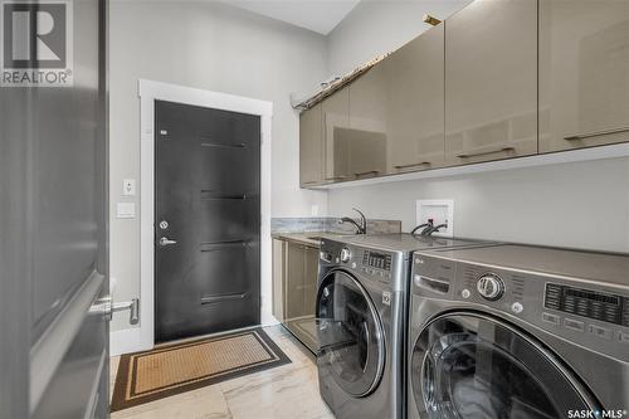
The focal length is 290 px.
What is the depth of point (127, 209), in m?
2.231
